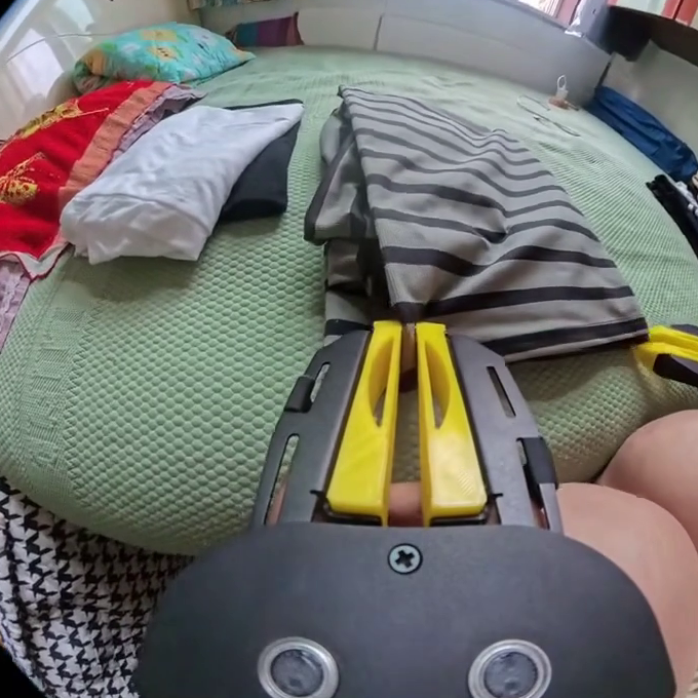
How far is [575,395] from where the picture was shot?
213mm

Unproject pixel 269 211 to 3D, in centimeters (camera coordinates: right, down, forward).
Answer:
(-8.9, -14.3, 28.5)

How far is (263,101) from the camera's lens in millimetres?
521

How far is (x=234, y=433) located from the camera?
8.01 inches

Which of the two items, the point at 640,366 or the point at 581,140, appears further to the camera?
the point at 581,140

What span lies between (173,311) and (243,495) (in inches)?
6.80

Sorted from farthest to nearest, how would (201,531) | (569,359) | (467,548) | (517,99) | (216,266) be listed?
(517,99) > (216,266) > (569,359) > (201,531) > (467,548)

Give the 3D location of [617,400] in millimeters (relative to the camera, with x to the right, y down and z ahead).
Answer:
(272, 58, 207)

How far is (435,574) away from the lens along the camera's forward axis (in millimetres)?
44

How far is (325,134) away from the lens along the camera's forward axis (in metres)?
0.342

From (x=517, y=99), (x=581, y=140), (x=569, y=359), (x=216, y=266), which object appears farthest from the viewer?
(x=517, y=99)

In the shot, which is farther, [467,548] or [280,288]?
[280,288]

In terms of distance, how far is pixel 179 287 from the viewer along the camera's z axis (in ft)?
0.854

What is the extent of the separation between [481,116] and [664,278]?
1.902 ft

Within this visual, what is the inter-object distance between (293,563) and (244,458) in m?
0.165

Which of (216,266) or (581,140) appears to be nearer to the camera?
(216,266)

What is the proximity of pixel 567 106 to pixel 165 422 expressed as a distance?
2011 mm

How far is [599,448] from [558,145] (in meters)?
0.755

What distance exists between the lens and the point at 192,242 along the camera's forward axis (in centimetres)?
25.2

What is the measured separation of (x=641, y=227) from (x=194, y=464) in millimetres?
800

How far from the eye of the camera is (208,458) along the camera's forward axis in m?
0.197

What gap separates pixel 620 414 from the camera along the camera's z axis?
8.01 inches

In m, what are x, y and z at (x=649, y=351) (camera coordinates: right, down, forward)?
(0.328, 0.006, 0.202)
